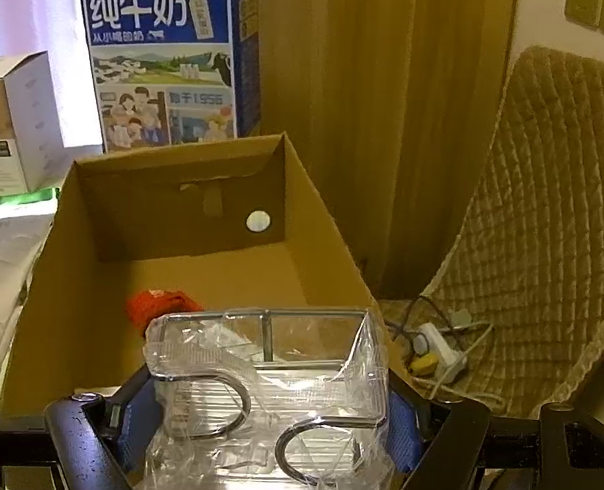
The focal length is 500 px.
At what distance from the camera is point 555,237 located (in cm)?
65.8

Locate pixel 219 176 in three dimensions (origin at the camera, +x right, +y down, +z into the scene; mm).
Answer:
(-79, -66, 481)

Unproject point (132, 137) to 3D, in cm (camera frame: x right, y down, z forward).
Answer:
(-23.6, -15.2, 67.3)

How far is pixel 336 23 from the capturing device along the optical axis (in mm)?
736

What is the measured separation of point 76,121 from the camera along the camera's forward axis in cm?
150.1

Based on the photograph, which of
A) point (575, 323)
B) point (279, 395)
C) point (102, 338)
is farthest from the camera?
point (575, 323)

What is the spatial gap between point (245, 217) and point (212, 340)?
1.304ft

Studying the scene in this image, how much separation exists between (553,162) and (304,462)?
688 millimetres

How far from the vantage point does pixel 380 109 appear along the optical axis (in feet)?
2.75

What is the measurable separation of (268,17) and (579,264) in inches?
22.16

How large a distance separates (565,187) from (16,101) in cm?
74.6

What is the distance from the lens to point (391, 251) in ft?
3.35

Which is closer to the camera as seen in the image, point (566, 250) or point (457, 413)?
point (457, 413)

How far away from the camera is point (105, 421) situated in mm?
94

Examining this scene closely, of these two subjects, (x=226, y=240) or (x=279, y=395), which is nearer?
(x=279, y=395)

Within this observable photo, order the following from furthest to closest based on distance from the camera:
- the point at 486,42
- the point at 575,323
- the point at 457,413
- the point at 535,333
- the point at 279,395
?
1. the point at 486,42
2. the point at 535,333
3. the point at 575,323
4. the point at 279,395
5. the point at 457,413

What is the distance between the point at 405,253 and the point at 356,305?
744 mm

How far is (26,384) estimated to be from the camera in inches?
10.06

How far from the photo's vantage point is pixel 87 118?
1.50 metres

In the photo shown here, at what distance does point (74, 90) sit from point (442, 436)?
1.64 metres

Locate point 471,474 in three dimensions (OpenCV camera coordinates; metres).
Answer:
(0.027, 0.035, 0.069)

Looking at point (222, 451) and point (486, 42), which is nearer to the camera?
point (222, 451)

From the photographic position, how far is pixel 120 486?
0.213ft
